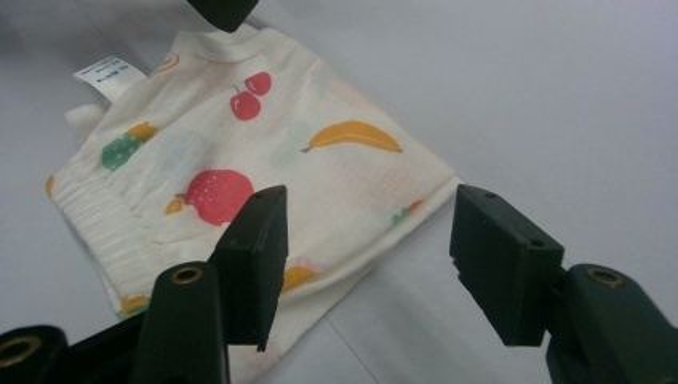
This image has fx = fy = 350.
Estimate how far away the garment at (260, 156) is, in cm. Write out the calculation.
Physical size ≈ 15.2 cm
Edge pixels: (110, 295), (343, 80)
Size in the image = √((343 - 110)² + (295 - 80)²) = 317 px
Depth = focal length × physical size / size in the image = 350 × 15.2 / 317 = 16.8 cm
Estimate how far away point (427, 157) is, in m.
0.17
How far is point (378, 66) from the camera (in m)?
0.22
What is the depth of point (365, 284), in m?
0.15
